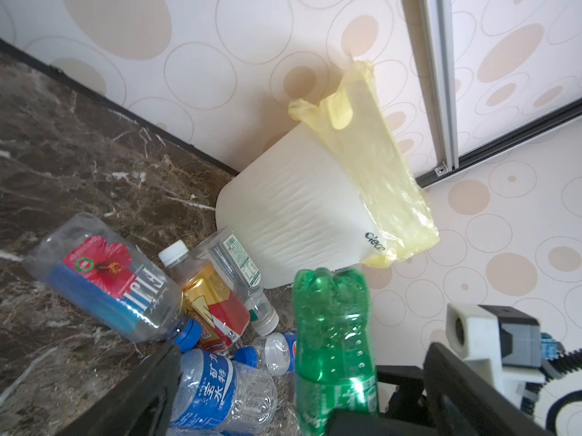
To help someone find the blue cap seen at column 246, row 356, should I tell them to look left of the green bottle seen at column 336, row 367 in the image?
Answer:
yes
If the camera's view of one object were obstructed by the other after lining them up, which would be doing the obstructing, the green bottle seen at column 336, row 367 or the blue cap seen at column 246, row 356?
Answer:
the green bottle
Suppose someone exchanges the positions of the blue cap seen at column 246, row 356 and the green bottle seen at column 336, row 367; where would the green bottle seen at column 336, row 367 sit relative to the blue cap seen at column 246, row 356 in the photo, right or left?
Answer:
left
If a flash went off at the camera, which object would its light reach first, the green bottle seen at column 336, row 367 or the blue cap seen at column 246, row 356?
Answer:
the green bottle
